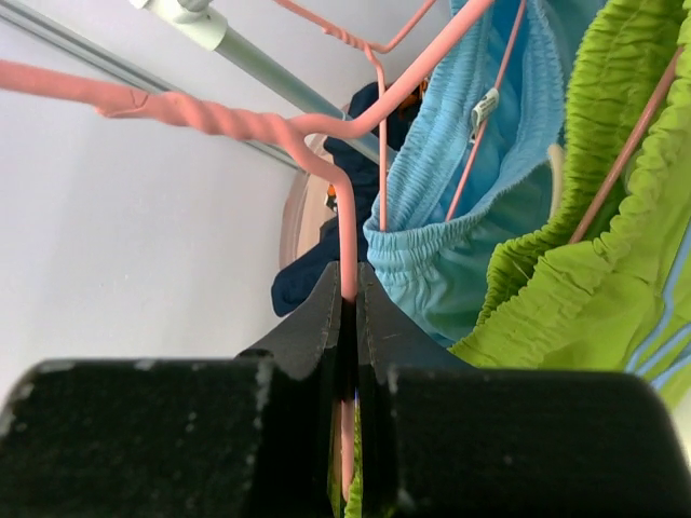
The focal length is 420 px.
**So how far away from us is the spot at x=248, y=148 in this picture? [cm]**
91.8 centimetres.

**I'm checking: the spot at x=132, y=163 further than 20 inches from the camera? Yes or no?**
yes

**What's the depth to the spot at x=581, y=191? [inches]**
It's roughly 6.0 inches from the lens.

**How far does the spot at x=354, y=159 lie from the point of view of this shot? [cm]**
Somewhere near 58.1 centimetres.

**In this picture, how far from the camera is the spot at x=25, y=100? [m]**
Its depth is about 0.627 metres.

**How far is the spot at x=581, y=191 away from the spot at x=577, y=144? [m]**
My estimate is 0.017 metres.

